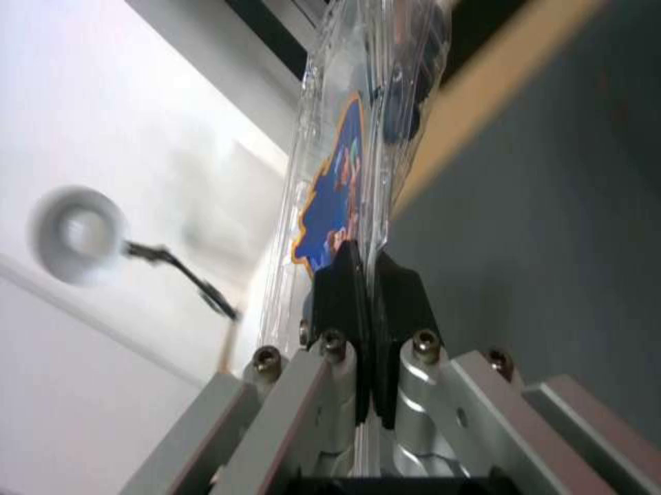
[request] Check the photo: how much farther is the spot at pixel [195, 66] than the spot at pixel [493, 209]? No need to be exact.
[reply] Around 35 cm, I think.
[request] Camera-to-spot at pixel [480, 161] range? No need to be exact.
[reply] Maybe 37 cm.
[request] Work out whether the spot at pixel [102, 251] or the spot at pixel [495, 224] is the more distant one.
[reply] The spot at pixel [102, 251] is more distant.
[request] checking depth order, the spot at pixel [42, 40] or the spot at pixel [534, 327] nearer the camera?
[reply] It's the spot at pixel [534, 327].
